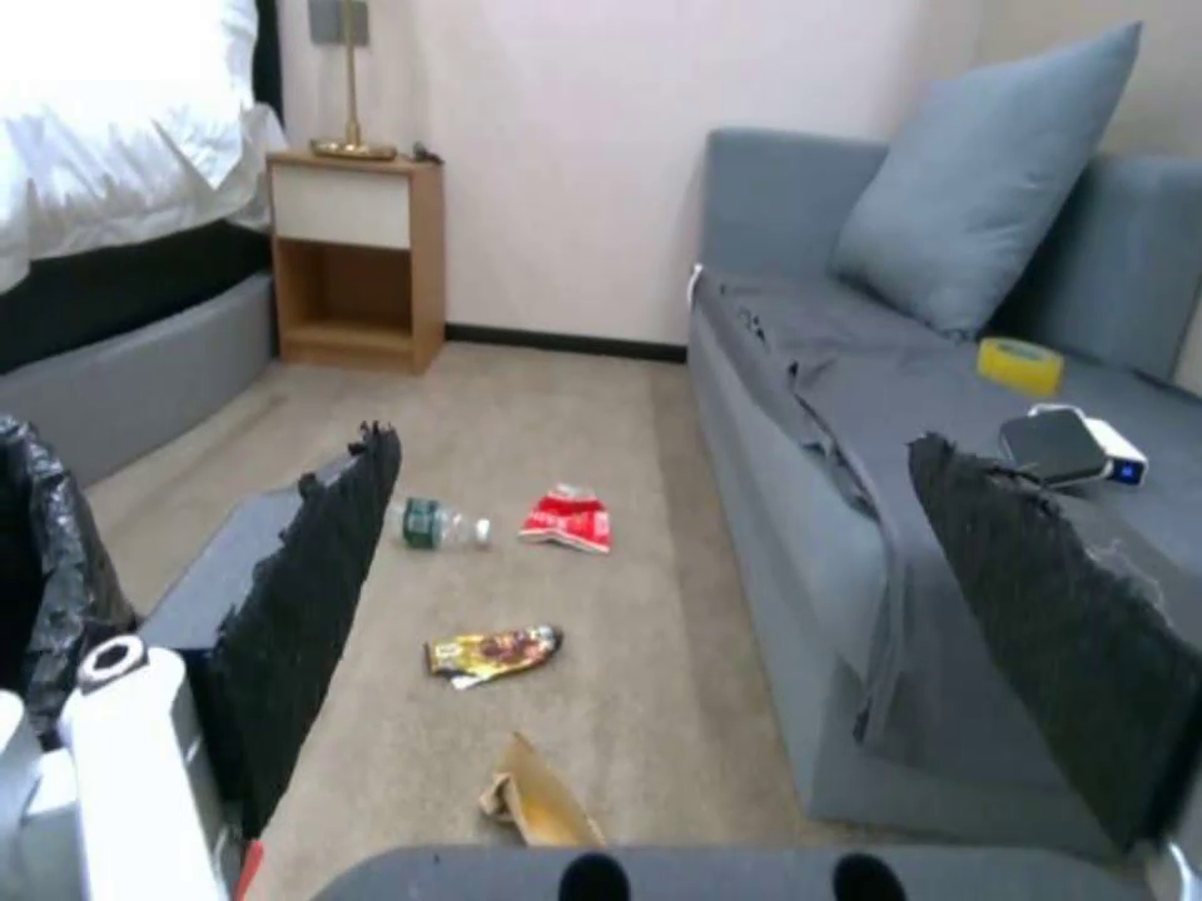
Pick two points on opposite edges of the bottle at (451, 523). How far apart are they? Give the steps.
True span: about 16.0 cm
Opposite edges: (397, 523), (490, 523)
Span in pixels = 490 - 397 = 93 px
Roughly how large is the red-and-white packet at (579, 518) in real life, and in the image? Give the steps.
True span: about 14.8 cm
Opposite edges: (532, 510), (608, 523)
Span in pixels = sqrt((608 - 532)^2 + (523 - 510)^2) = 77 px
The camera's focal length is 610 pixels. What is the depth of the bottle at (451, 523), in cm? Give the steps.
Distance = focal length * true span / span in pixels = 610 * 16.0 / 93 = 104.9 cm
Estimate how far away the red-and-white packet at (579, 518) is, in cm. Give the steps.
Distance = focal length * true span / span in pixels = 610 * 14.8 / 77 = 117.2 cm
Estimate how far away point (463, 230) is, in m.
1.997
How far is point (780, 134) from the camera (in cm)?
179.3
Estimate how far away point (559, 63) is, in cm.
186.2
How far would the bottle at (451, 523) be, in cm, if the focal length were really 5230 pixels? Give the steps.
Distance = focal length * true span / span in pixels = 5230 * 16.0 / 93 = 899.8 cm
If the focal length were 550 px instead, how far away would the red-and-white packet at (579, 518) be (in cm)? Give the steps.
Distance = focal length * true span / span in pixels = 550 * 14.8 / 77 = 105.7 cm
